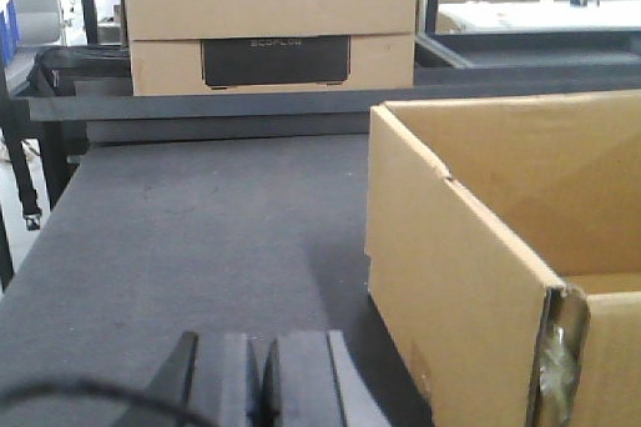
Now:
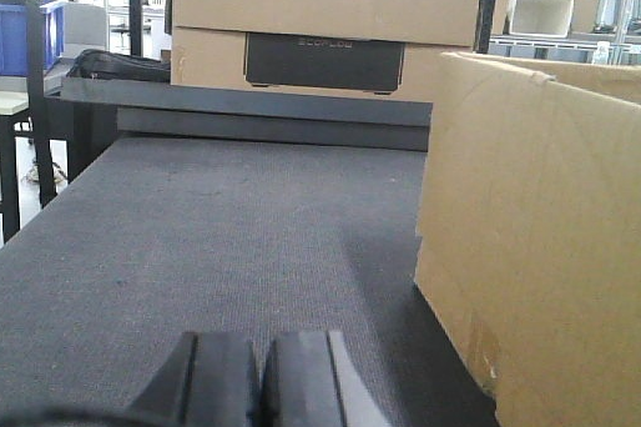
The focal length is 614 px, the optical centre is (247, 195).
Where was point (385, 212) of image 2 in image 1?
[343, 214]
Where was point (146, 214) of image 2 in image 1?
[129, 242]
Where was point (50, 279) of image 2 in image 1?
[56, 327]
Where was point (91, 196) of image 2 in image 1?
[76, 226]
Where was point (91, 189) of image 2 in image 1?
[74, 217]
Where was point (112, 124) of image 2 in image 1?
[83, 133]
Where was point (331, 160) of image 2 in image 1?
[291, 156]
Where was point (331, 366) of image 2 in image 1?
on the gripper
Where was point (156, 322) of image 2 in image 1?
[154, 362]
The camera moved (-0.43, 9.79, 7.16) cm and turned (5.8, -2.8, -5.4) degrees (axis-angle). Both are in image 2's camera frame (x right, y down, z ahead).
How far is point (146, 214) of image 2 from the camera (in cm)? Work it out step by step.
Match in image 1: (129, 242)
Lens distortion: small
Without the rotation = (129, 242) rotated by (-5.8, 2.8, 5.4) degrees = (152, 294)
Disparity in y = 294 - 214 = 80 px
Pixels from centre = 294 - 195 = 99 px
Depth = (focal length * move down - pixels from centre * move ahead) / disparity = (614 * 9.79 - 99 * 7.16) / 80 = (6011.06 - 708.84) / 80 = 5302.22 / 80 = 66.3 cm
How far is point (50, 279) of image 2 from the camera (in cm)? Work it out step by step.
Match in image 1: (56, 327)
Lens distortion: small
Without the rotation = (56, 327) rotated by (-5.8, 2.8, 5.4) degrees = (69, 374)
Disparity in y = 374 - 279 = 95 px
Pixels from centre = 374 - 195 = 179 px
Depth = (focal length * move down - pixels from centre * move ahead) / disparity = (614 * 9.79 - 179 * 7.16) / 95 = (6011.06 - 1281.64) / 95 = 4729.42 / 95 = 49.8 cm
